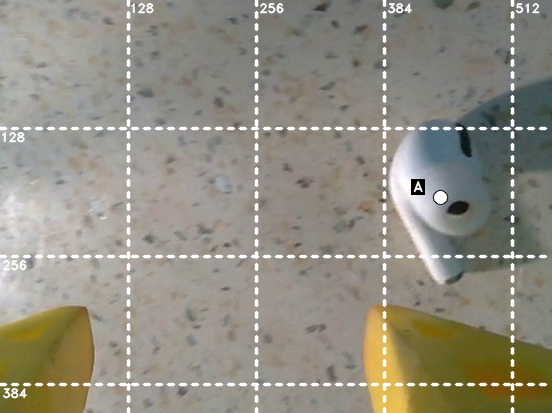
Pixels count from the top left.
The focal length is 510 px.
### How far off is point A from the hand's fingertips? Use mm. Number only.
45

